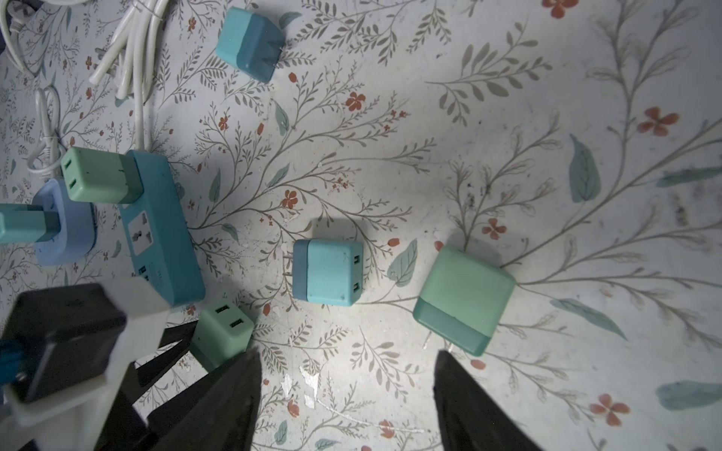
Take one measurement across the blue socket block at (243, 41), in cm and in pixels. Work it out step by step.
True size ≈ 5.0 cm
Opposite edges: (221, 32), (279, 56)
Apparent size = √((279 - 221)² + (56 - 32)²) = 63 px
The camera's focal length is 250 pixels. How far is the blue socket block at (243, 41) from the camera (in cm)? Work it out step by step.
Distance = focal length × true size / apparent size = 250 × 5.0 / 63 = 19.8 cm
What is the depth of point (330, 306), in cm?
19.9
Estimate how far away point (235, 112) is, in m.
0.241
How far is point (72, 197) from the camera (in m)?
0.215
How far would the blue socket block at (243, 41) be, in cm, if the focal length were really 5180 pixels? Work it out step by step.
Distance = focal length × true size / apparent size = 5180 × 5.0 / 63 = 411.1 cm
